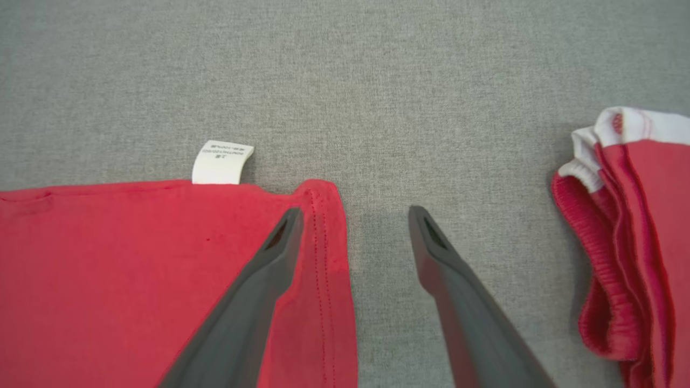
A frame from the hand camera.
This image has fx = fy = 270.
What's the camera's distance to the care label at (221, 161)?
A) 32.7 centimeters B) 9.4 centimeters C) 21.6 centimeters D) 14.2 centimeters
D

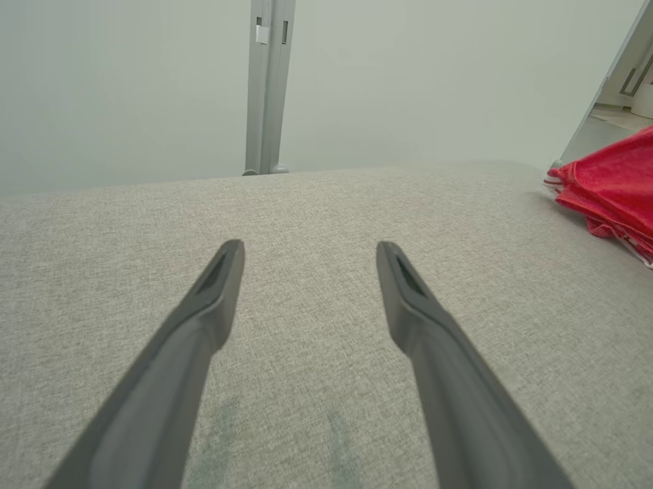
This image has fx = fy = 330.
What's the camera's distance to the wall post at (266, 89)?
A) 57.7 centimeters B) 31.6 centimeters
A

